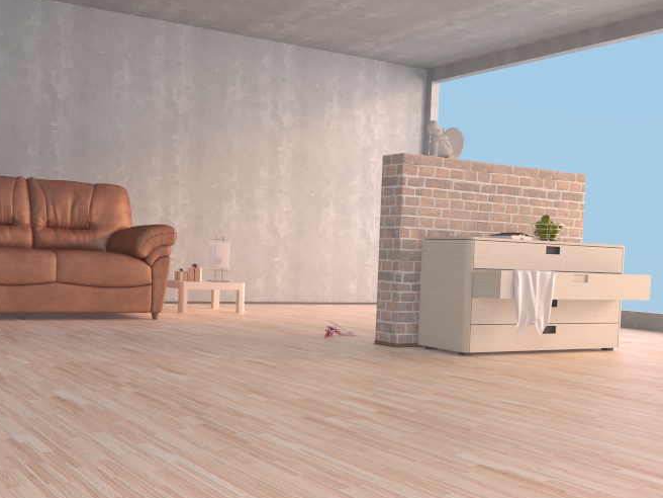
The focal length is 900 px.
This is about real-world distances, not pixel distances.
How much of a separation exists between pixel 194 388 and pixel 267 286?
5392 mm

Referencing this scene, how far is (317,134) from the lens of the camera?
883 centimetres

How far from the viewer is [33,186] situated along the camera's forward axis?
6.51 metres

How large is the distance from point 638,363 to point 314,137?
494 cm

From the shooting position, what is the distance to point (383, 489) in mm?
1869

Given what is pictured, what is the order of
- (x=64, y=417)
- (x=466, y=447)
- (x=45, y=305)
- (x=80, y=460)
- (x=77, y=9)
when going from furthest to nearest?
(x=77, y=9) → (x=45, y=305) → (x=64, y=417) → (x=466, y=447) → (x=80, y=460)

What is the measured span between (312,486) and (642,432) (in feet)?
3.99

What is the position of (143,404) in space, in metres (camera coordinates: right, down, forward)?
(-0.59, 0.49, 2.81)

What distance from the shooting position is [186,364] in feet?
12.5

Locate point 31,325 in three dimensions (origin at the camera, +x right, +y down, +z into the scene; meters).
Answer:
(-1.79, 0.46, 5.40)

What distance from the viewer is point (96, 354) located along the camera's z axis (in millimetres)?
4056

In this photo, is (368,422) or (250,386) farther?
(250,386)

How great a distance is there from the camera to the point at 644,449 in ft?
7.76

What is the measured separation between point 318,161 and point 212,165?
112 centimetres

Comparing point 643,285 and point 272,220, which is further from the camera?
point 272,220

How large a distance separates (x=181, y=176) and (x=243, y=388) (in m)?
5.13

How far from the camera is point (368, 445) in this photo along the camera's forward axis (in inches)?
90.6

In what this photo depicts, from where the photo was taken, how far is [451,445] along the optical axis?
2.34 m

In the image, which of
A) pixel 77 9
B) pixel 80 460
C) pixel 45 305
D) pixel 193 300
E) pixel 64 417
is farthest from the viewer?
pixel 193 300

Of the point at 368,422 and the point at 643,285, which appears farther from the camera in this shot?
the point at 643,285

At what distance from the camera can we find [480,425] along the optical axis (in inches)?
104

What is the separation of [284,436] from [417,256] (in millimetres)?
2670

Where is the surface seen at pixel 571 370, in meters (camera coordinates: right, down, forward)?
(1.11, 0.56, 4.09)
